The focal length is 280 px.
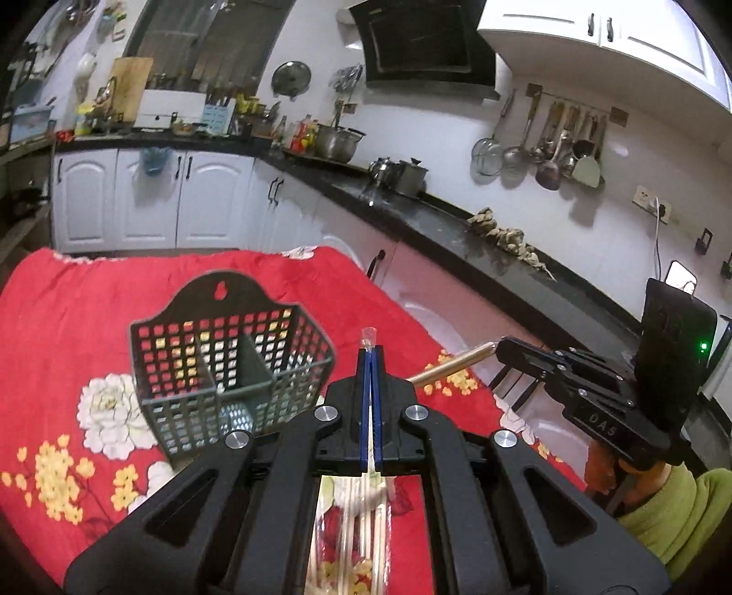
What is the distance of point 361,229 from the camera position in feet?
2.409

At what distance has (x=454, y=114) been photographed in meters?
1.054

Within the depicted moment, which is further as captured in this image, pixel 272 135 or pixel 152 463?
pixel 272 135

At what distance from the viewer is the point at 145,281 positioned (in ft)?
1.219

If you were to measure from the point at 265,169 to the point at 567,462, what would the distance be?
1.584 metres

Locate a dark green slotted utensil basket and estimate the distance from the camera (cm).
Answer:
[229, 366], 26.3 cm

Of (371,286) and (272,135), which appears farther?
(272,135)

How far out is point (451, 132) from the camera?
3.547ft

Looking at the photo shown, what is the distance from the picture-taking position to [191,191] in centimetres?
126.2

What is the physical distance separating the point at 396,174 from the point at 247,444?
1224 millimetres

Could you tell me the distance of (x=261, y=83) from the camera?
1.521 m

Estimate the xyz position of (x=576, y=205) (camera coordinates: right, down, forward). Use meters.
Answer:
(0.716, -0.293, 0.730)

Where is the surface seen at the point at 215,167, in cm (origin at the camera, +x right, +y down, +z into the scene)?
(-81.6, -67.5, 127.3)

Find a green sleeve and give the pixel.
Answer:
(663,513)

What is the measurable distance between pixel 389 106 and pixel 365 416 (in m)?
1.677

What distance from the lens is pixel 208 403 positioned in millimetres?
178

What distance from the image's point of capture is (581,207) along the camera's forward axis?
717mm

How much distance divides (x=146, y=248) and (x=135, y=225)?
163 mm

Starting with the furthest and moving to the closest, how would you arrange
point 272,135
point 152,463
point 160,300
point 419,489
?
point 272,135 → point 160,300 → point 419,489 → point 152,463
